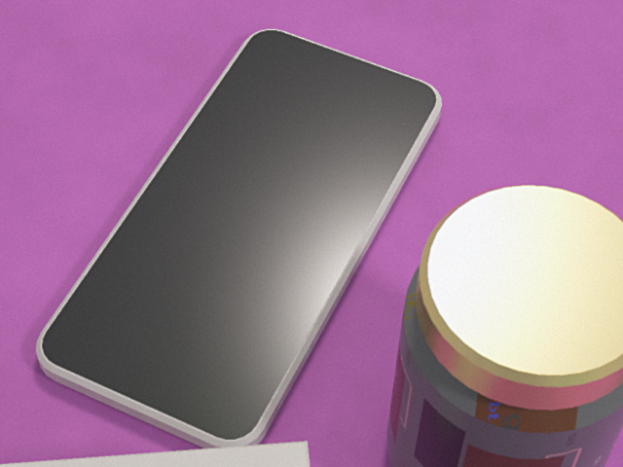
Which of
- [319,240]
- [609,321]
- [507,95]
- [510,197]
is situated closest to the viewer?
[609,321]

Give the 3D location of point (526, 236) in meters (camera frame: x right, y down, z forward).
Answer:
(0.052, 0.001, 0.314)

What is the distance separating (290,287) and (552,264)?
0.385 ft

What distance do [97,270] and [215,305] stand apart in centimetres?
3.9

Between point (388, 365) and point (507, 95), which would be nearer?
point (388, 365)

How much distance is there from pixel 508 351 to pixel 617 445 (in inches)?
4.26

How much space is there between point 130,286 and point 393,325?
0.273 feet

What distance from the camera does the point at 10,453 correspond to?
38.2cm

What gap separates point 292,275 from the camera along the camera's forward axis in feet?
1.34

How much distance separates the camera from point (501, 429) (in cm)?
30.7

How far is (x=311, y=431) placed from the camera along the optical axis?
0.39 m

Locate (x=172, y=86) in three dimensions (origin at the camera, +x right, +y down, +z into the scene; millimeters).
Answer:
(-50, -53, 466)

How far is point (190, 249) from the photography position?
41.5 centimetres

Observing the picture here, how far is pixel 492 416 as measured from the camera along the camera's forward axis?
30.7cm

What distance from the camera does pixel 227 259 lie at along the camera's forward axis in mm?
413

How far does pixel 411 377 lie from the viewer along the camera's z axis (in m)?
0.33

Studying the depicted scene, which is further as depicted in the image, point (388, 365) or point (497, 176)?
point (497, 176)

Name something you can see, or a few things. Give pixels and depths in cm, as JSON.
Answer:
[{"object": "jar", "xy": [513, 336], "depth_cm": 29.8}]
